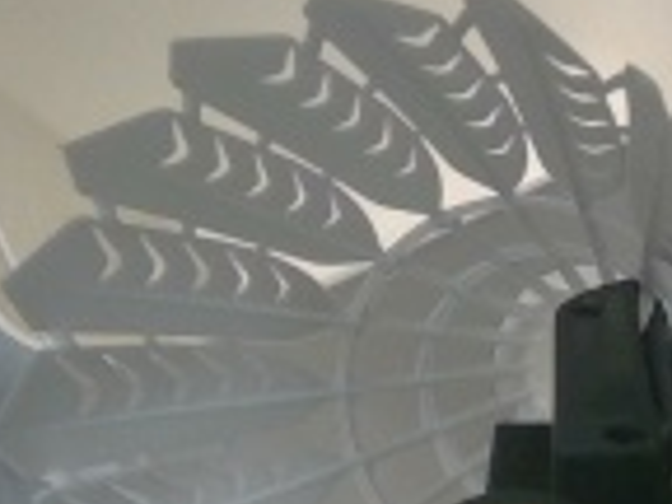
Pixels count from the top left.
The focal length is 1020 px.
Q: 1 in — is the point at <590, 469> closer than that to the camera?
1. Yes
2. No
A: 2. No
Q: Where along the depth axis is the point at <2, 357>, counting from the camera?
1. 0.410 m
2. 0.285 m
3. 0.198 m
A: 1. 0.410 m
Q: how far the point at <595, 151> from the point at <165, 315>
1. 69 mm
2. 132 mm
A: 1. 69 mm
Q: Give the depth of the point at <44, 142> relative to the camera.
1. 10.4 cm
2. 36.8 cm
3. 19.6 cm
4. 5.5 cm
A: 2. 36.8 cm
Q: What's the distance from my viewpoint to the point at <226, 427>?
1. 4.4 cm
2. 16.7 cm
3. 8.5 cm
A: 2. 16.7 cm
